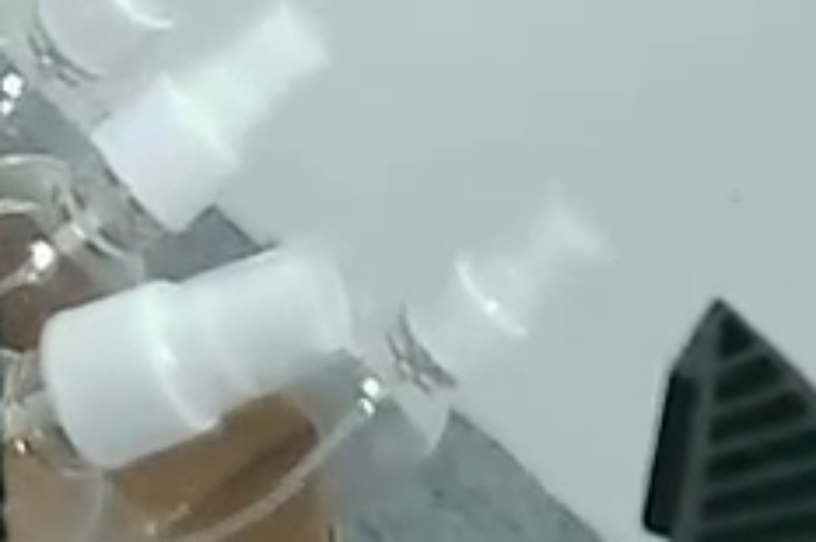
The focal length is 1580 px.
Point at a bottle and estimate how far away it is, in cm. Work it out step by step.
Position in the image: (134, 372)
Edges: (49, 327), (157, 452)
Span in pixels = sqrt((157 - 49)^2 + (452 - 327)^2) = 165 px
Actual span ≈ 2.2 cm
Distance from the camera = focal length * actual span / span in pixels = 1580 * 2.2 / 165 = 21.1 cm
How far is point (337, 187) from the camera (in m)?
0.546
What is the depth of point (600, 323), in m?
0.572
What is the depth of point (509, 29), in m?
0.510
